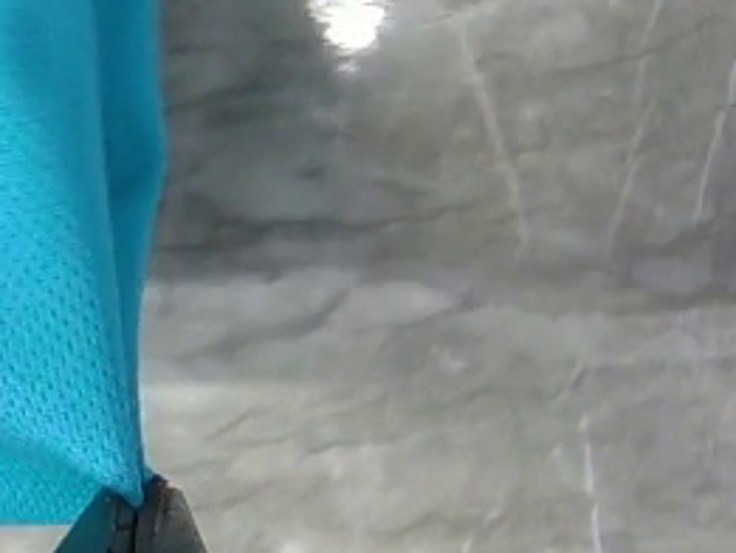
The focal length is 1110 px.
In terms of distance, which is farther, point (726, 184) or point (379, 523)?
point (379, 523)

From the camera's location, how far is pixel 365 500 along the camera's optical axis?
20.2 centimetres

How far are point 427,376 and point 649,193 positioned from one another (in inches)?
1.82

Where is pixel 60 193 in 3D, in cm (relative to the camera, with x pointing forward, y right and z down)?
(13.3, -3.8, -1.0)

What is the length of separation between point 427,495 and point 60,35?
104mm

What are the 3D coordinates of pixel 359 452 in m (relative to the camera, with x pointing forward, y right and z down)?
(0.197, -0.002, 0.031)

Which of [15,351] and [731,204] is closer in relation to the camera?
[15,351]

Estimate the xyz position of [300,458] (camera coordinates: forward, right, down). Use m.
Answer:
(0.200, -0.012, 0.033)

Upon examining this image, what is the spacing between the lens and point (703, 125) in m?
0.156

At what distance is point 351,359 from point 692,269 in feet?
0.178

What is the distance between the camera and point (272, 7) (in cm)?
15.9

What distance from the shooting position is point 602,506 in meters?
0.192

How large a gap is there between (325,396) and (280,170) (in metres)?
0.043

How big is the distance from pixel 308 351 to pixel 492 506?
4.3 centimetres

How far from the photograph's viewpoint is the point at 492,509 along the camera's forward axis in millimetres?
197

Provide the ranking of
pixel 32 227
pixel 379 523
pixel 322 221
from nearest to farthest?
pixel 32 227 → pixel 322 221 → pixel 379 523

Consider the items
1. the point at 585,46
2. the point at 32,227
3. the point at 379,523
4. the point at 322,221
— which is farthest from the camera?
the point at 379,523

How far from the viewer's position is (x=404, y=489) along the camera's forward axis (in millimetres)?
199

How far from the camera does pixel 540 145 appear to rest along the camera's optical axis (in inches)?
6.36

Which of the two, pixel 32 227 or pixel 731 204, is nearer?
pixel 32 227

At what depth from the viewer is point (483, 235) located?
0.558ft

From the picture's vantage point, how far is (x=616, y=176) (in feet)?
0.530

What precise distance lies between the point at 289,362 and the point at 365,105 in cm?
4.8
